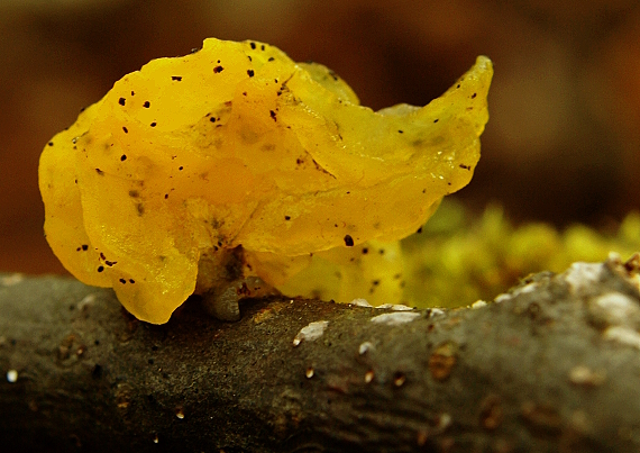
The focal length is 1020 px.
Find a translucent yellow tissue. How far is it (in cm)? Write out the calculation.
Location: (252, 178)
Endpoints: (43, 198), (477, 154)
Apparent span = √((477 - 43)² + (198 - 154)²) = 436 px
Physical span ≈ 4.1 cm
Depth = focal length × physical span / apparent span = 1020 × 4.1 / 436 = 9.6 cm
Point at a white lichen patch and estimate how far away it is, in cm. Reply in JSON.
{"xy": [395, 318], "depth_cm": 8.6}
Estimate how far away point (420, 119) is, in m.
0.10
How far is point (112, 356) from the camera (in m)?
0.10
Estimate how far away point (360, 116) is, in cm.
9.7
